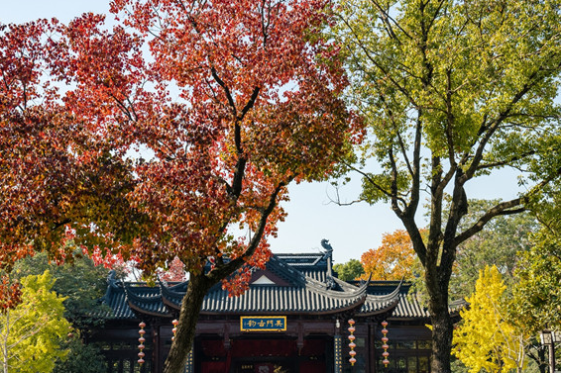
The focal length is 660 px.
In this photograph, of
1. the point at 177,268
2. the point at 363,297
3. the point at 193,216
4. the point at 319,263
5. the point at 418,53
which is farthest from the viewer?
the point at 177,268

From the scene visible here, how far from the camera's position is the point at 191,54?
10481mm

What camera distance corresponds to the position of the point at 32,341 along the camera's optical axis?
2292cm

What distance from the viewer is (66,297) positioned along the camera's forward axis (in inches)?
957

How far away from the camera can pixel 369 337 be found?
2772 cm

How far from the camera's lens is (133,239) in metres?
9.78

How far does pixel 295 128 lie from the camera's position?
988cm

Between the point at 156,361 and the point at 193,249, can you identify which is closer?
the point at 193,249

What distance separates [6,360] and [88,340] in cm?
891

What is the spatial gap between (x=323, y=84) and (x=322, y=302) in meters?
17.6

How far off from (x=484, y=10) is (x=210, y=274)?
6.66 meters

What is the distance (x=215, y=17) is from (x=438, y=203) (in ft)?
17.3

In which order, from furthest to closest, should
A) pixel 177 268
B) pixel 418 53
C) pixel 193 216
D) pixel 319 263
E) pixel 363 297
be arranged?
pixel 177 268
pixel 319 263
pixel 363 297
pixel 418 53
pixel 193 216

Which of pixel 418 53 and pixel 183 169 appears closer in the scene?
pixel 183 169

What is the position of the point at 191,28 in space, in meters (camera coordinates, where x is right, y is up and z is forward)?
(-1.46, 2.61, 10.73)

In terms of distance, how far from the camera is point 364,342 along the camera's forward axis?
1094 inches

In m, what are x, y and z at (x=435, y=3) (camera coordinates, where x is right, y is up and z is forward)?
(2.82, 3.33, 11.92)

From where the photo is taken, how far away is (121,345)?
95.8ft

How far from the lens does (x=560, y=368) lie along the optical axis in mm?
24952

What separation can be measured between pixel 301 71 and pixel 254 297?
1811 cm

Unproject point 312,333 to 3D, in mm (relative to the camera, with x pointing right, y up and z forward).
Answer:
(1347, -6185, 27584)

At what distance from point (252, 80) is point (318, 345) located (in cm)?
2119
